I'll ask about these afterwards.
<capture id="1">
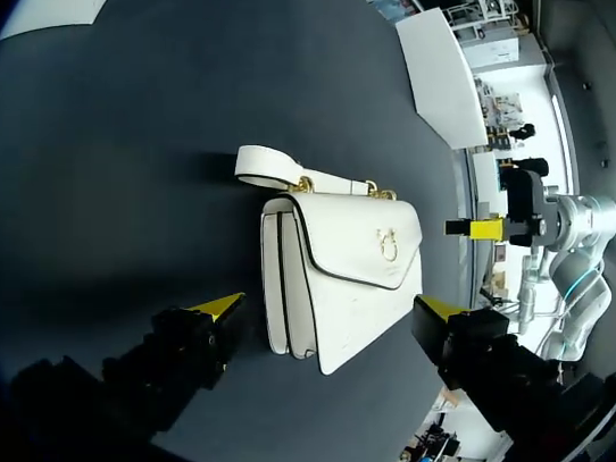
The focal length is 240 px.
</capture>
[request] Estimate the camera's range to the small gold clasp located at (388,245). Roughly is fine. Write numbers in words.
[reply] Twenty-three centimetres.
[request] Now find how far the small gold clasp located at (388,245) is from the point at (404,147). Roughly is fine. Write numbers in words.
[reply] Twenty-six centimetres.
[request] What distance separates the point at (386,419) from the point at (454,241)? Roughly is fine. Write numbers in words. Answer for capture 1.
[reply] Fifty-five centimetres.
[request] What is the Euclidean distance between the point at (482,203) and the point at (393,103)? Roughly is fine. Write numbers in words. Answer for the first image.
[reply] One hundred thirty-six centimetres.
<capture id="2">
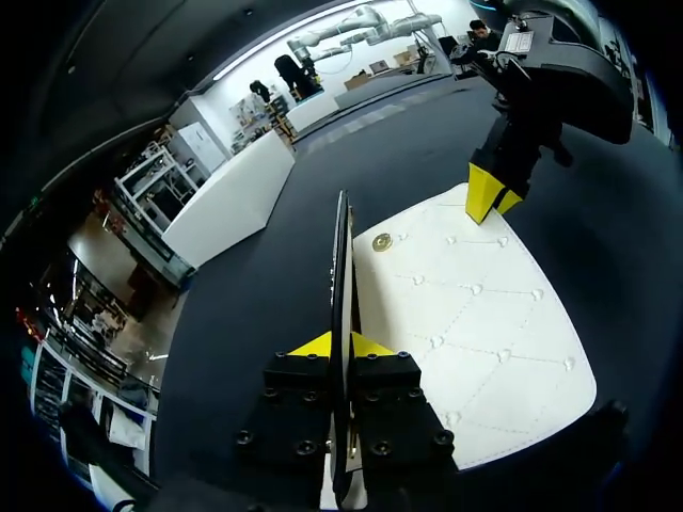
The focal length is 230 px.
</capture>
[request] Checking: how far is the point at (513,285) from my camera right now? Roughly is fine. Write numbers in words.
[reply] Eleven centimetres.
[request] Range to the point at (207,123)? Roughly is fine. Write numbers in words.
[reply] Three hundred ninety-four centimetres.
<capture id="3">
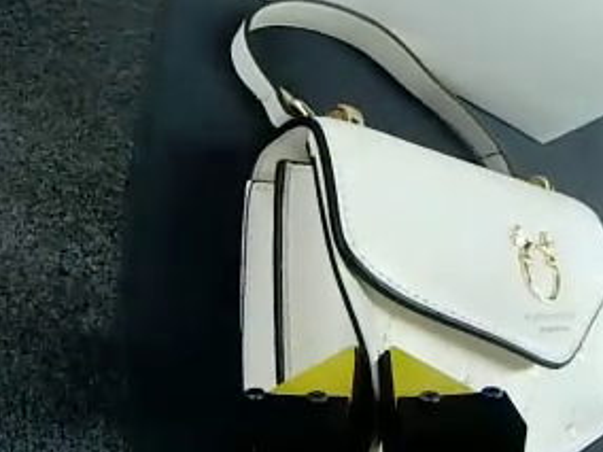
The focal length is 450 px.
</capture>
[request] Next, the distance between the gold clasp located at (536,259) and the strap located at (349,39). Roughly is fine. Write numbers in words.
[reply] Sixteen centimetres.
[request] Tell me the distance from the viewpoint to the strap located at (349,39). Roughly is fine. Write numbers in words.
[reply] Twenty-four centimetres.
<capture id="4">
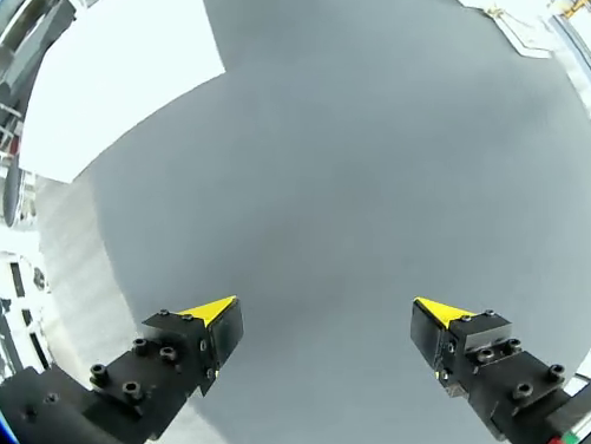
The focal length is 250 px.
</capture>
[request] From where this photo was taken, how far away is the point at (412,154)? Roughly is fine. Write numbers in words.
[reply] Thirty-one centimetres.
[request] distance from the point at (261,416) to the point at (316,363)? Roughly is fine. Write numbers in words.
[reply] Thirteen centimetres.
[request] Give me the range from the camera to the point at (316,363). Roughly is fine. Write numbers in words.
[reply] Twenty-nine centimetres.
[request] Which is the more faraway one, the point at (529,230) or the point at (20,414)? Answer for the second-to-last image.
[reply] The point at (529,230).
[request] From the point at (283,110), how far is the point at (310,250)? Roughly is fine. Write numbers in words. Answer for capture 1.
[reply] Fourteen centimetres.
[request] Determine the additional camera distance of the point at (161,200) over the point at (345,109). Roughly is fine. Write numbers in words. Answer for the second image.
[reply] One hundred forty-four centimetres.
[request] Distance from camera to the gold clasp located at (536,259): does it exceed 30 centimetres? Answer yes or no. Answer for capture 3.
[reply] No.
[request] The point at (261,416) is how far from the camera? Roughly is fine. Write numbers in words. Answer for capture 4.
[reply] Twenty-nine centimetres.
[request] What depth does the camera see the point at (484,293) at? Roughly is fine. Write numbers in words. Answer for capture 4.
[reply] Twenty-eight centimetres.
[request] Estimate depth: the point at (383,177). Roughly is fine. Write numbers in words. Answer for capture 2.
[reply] Thirty-eight centimetres.
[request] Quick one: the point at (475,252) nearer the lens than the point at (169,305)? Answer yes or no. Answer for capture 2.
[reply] Yes.
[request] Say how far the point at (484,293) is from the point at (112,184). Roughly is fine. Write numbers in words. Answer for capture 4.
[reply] Sixty-one centimetres.
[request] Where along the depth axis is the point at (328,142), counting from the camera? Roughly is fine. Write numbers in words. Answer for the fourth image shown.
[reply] Thirty-two centimetres.
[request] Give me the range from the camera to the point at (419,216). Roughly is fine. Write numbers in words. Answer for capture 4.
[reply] Thirty centimetres.
